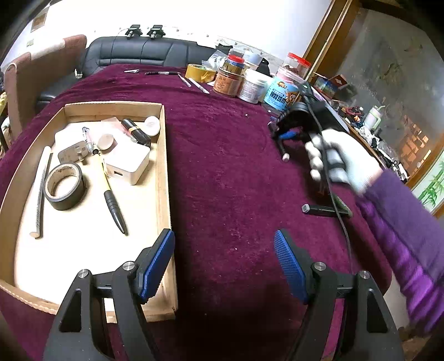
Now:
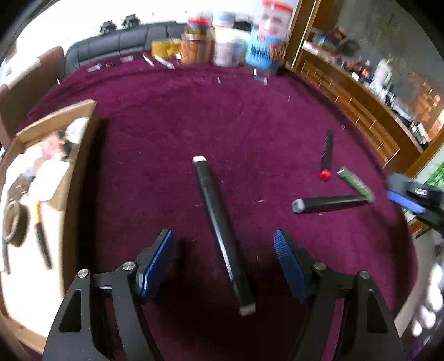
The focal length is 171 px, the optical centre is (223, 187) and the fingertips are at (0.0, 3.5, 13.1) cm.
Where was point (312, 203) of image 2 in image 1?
[314, 208]
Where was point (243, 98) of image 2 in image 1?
[265, 134]
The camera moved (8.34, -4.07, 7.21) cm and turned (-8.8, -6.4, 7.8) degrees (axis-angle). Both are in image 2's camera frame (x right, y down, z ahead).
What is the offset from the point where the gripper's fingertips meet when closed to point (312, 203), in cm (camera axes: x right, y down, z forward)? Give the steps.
Match in image 1: (314, 208)
Lens distortion: significant, but it mostly cancels in the depth
With the camera's turn undone = (314, 208) rotated by (8.8, 6.4, -7.8) degrees = (340, 167)
Disparity in y = 167 − 203 = -36 px
Pixels from centre = 167 − 187 = -20 px
Depth = (focal length × move down − pixels from centre × move ahead) ÷ disparity = (171 × (-4.07) − (-20) × 7.21) ÷ (-36) = (-695.97 − (-144.2)) ÷ (-36) = -551.77 ÷ (-36) = 15.3 cm
Right of the camera ≈ 9.0 cm
Down from the camera ≈ 1.6 cm
Offset = (right, down, depth) − fingertips = (9.0, 1.6, 15.3) − (0.0, 3.5, 13.1) = (9.0, -1.9, 2.2) cm
Between the fingers? no
